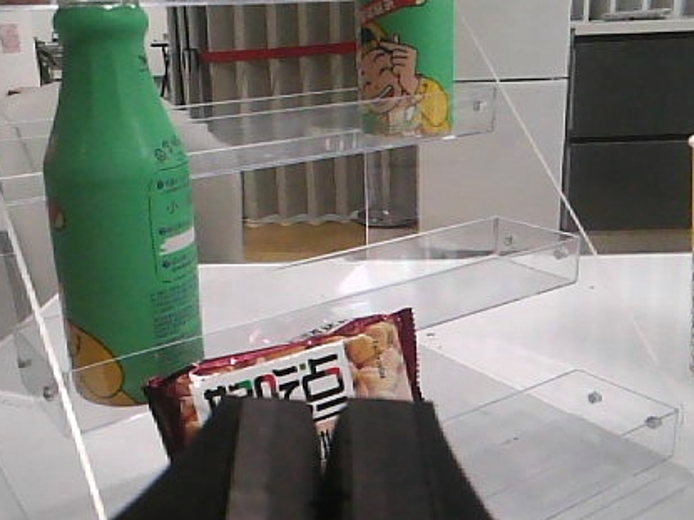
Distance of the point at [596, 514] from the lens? About 463 millimetres.
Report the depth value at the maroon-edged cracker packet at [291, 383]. About 373 millimetres.
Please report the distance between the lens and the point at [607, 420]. About 565 millimetres.
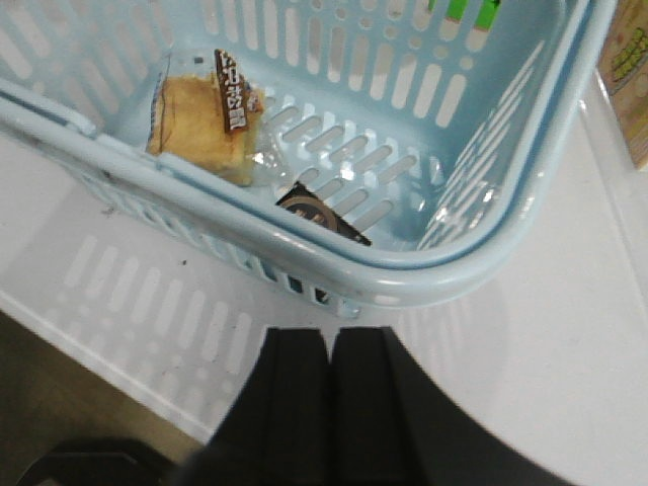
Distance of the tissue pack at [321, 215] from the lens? About 360 millimetres.
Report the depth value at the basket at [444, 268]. About 178 millimetres.
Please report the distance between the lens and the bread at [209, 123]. About 363 millimetres.
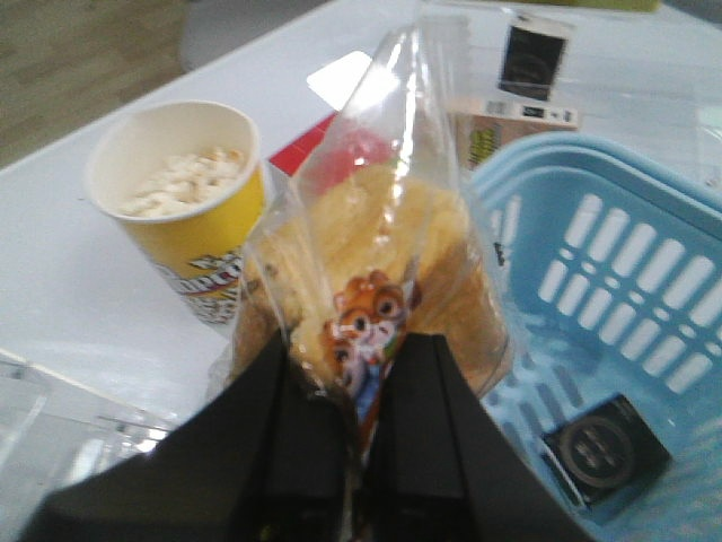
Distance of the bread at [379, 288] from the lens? About 101 millimetres.
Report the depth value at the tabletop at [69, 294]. About 543 millimetres.
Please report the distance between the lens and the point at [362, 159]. About 126 millimetres.
